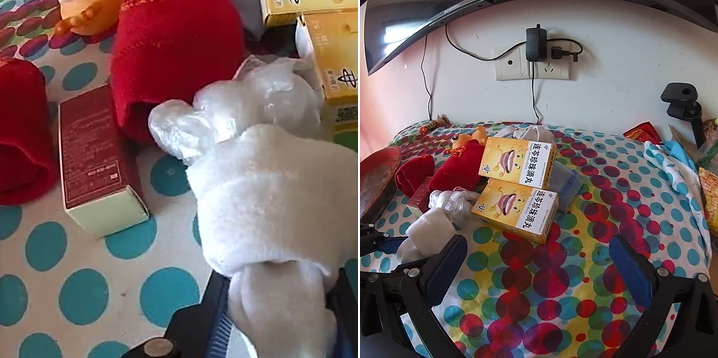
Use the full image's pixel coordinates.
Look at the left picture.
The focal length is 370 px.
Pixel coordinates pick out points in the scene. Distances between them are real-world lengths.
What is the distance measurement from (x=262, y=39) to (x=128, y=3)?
8.2cm

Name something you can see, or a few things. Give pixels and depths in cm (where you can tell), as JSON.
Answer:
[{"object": "crumpled clear plastic bag", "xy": [247, 105]}, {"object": "rolled white sock", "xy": [278, 208], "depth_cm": 10.0}, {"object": "red carton", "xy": [99, 159], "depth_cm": 14.6}]

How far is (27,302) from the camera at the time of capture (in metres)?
0.154

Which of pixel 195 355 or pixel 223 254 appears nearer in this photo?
pixel 195 355

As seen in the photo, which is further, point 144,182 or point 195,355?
point 144,182

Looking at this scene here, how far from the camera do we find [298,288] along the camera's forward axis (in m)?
0.091

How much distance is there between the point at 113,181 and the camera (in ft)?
0.456

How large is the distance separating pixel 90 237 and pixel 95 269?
0.015m

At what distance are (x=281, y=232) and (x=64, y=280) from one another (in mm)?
103

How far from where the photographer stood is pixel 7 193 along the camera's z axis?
0.571 feet

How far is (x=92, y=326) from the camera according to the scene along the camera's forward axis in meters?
0.142

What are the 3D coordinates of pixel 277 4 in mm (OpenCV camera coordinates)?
(40, -79, 150)

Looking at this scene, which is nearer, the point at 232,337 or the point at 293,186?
the point at 293,186

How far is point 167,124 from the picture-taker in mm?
138

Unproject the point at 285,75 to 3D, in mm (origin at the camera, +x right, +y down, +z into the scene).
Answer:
(39, -39, 131)

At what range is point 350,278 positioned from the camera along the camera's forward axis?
0.411ft

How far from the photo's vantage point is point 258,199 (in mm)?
104

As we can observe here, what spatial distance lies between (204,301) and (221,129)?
6.1 cm
